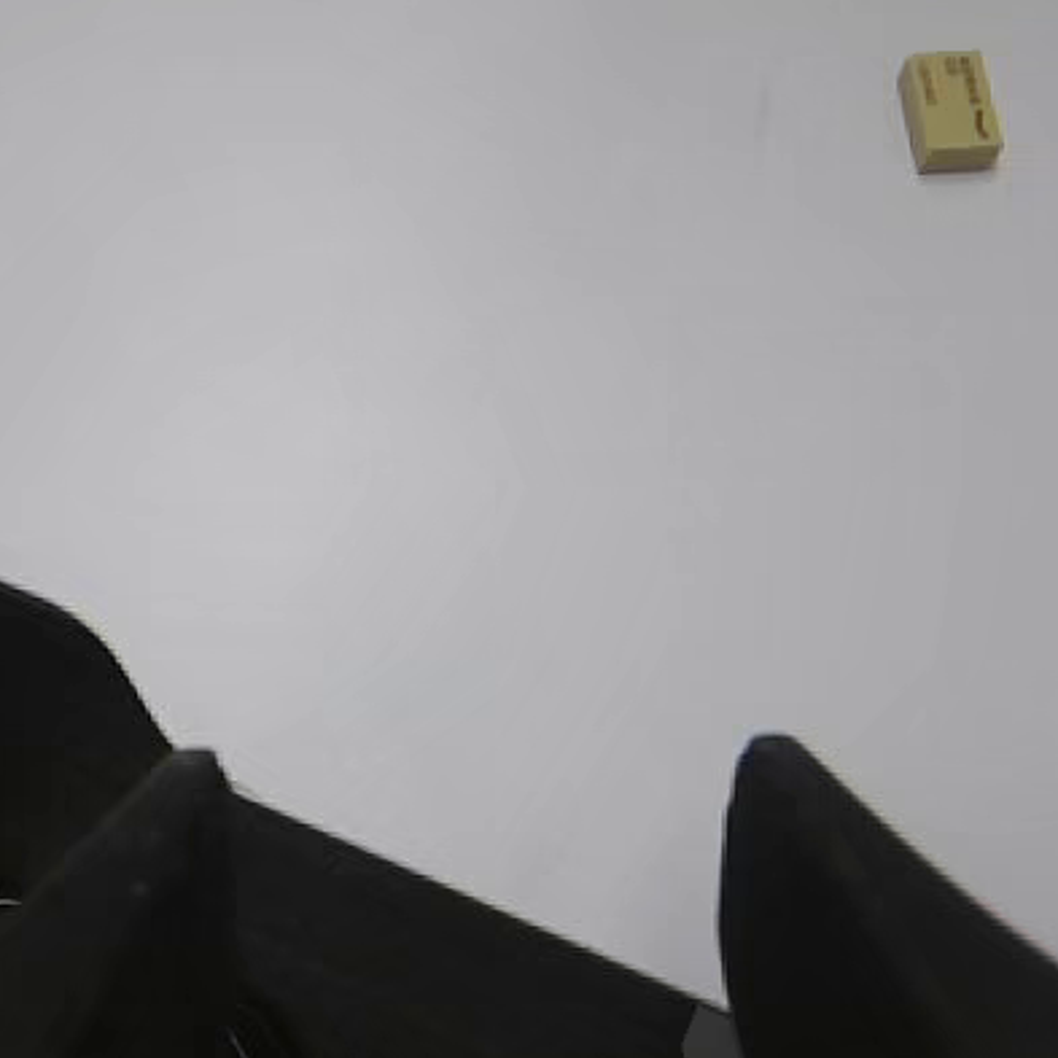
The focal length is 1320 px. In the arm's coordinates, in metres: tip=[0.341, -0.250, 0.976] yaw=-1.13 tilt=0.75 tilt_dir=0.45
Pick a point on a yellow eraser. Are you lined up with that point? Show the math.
Yellow eraser: pixel (946, 92)
Spot straight below the gripper: (481, 985)
Error right in the picture ~ 0.130 m
Error up in the picture ~ 0.223 m
Picture right, in the arm's axes = (cos(yaw), sin(yaw)) = (cos(-1.13), sin(-1.13)) = (0.427, -0.904)
Picture up, in the arm's axes = (-sin(yaw), cos(yaw)) = (0.904, 0.427)
Move = error right * picture right + error up * picture up = 0.130 * (0.427, -0.904) + 0.223 * (0.904, 0.427) = (0.257, -0.022) m
Target = tip + move = (0.341, -0.250) + (0.257, -0.022) = (0.598, -0.272) m
Length of the move = sqrt(0.257**2 + (-0.022)**2) = 0.258 m
Lined up (within 0.02 m)? 0.258 >= 0.02, so no
